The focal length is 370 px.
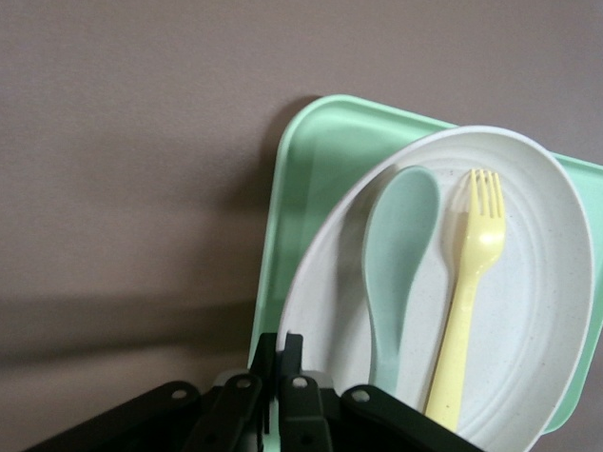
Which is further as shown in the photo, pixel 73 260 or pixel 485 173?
pixel 485 173

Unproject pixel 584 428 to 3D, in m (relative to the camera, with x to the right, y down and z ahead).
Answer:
(0.318, 0.228, 0.408)

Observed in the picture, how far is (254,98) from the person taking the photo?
0.179m

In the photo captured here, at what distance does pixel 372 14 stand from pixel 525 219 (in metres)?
0.138

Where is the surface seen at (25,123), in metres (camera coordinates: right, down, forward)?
(-0.107, -0.040, 0.142)

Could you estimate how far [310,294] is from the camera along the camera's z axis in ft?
0.517

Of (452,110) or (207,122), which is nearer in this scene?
(207,122)

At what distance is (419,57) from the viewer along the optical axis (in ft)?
0.710

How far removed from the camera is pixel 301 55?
185 mm

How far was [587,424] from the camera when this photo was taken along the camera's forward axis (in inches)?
16.05

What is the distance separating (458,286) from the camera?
19.3 centimetres

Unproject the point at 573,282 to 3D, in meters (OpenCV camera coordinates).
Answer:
(0.150, 0.031, 0.201)

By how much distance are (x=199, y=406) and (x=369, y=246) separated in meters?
0.087

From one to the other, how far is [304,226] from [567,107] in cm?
24.4

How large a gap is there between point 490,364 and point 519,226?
0.274ft

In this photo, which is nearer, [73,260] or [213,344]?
[73,260]

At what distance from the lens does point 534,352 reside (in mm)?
214

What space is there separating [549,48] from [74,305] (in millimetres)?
340

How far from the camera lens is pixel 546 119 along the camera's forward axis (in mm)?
278

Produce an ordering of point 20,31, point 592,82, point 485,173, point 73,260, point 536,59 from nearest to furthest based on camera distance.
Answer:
1. point 20,31
2. point 73,260
3. point 485,173
4. point 536,59
5. point 592,82

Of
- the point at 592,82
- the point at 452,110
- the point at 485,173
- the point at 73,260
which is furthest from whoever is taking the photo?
the point at 592,82

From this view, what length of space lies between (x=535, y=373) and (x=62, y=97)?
278mm

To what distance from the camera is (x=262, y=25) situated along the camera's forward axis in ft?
0.571
